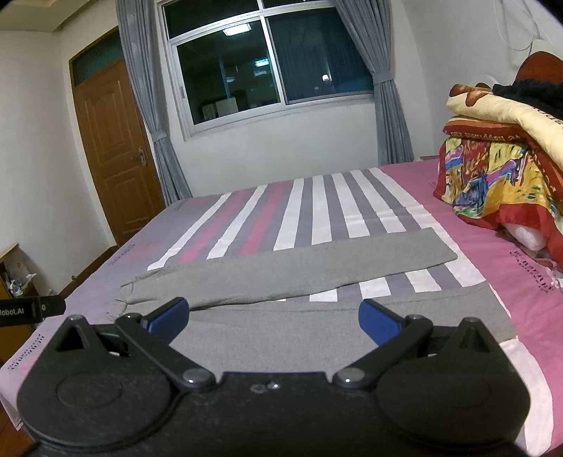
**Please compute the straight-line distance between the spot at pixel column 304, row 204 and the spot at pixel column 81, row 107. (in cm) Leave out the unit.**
253

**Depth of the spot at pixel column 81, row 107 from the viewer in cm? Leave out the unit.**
183

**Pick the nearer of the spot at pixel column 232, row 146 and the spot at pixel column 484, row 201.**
spot at pixel column 484, row 201

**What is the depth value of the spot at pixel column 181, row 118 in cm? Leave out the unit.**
193

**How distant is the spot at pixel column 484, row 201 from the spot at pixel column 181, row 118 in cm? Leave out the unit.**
216

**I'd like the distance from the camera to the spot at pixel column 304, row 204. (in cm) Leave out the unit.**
100

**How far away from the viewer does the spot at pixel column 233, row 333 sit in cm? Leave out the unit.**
45

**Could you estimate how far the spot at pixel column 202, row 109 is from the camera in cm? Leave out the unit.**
195

